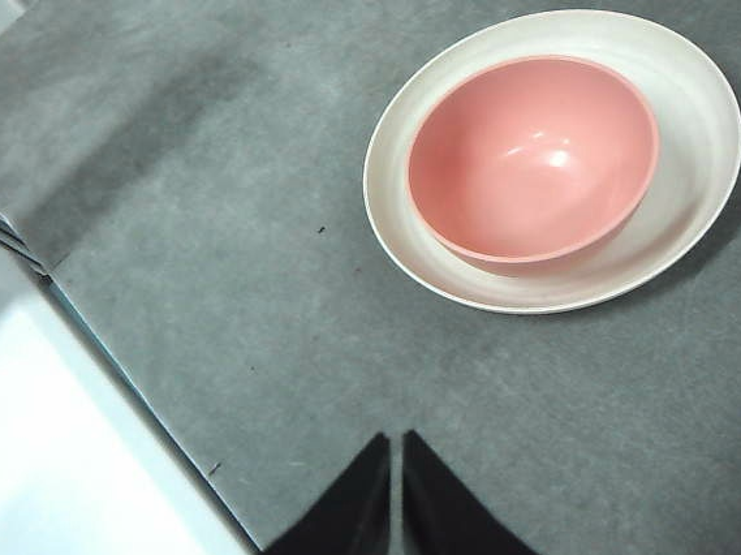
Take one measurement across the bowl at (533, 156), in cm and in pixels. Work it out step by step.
True span ~ 12.3 cm
Edges: (409, 159), (654, 159)
Span in pixels = 654 - 409 = 245 px
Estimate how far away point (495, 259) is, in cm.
28.4
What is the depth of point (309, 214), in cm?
38.6
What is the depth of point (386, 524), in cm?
11.1
